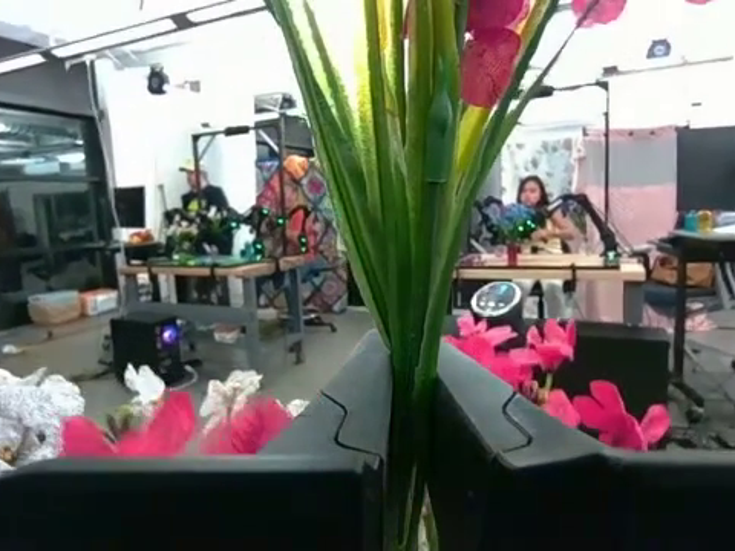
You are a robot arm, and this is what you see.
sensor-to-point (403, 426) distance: 0.3 feet
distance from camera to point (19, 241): 15.6 feet
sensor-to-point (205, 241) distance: 12.0 feet
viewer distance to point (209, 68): 16.1 feet
